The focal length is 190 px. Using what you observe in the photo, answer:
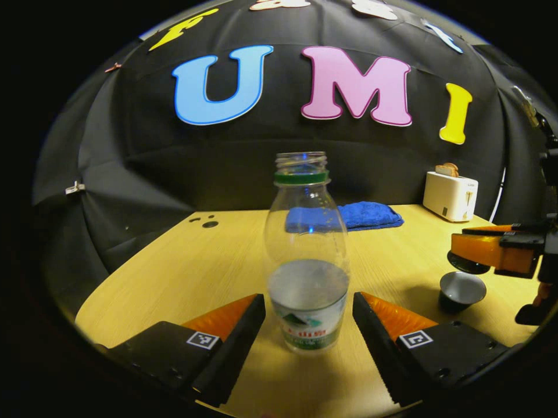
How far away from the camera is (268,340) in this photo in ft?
0.586

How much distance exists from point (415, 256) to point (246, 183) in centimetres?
53.2

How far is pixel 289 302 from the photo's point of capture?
0.374 ft

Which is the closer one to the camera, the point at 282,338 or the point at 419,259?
the point at 282,338

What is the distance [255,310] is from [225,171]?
21.06 inches

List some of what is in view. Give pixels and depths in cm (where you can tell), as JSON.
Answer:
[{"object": "teacup lid", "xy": [467, 265]}, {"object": "clear plastic water bottle", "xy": [307, 255]}, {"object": "open dark teacup", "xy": [461, 291], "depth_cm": 14.1}]

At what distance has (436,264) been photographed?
0.253 metres

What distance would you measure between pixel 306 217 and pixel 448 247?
16.78 inches

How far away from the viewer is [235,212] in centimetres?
67.6

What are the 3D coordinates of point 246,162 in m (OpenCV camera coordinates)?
(-0.106, -0.163, 0.564)

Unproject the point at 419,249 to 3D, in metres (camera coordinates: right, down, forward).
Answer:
(0.303, 0.102, 0.320)

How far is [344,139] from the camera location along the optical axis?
50.4cm

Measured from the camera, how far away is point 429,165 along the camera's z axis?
515mm

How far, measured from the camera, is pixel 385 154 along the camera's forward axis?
1.699ft

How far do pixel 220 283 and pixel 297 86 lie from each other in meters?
0.576

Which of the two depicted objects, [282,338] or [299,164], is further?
[282,338]

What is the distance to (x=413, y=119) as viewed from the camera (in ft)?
1.412

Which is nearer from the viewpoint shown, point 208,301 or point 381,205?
point 208,301
